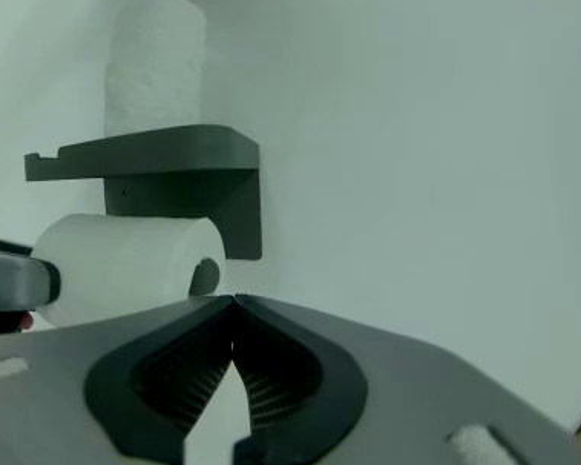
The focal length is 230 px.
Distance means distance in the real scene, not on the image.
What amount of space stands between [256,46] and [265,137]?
80mm

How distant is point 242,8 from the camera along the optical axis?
0.142 metres

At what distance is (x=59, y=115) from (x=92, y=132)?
7.4 cm

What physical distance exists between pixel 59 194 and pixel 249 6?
303 millimetres

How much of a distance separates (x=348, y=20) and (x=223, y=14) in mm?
112

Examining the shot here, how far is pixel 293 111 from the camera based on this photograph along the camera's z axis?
6.57 inches

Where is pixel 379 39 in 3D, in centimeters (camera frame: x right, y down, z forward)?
(8.2, -15.0, 14.9)

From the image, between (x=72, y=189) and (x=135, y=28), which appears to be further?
(x=72, y=189)

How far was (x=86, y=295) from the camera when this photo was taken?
0.085m

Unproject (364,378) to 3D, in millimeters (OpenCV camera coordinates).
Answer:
(22, 42, 65)

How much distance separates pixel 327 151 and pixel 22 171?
407mm

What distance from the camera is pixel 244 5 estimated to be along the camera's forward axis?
0.141m

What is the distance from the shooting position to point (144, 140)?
85mm

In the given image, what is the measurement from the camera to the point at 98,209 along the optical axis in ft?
0.637

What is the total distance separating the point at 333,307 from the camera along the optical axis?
20.7cm

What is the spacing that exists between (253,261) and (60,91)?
31.1cm

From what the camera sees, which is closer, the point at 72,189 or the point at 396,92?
the point at 396,92

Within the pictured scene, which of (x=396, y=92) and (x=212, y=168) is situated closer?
(x=212, y=168)

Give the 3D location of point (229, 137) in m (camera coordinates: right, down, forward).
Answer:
(-0.028, -0.045, 0.100)

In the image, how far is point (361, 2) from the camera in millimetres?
140

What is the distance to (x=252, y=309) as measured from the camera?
0.101 metres
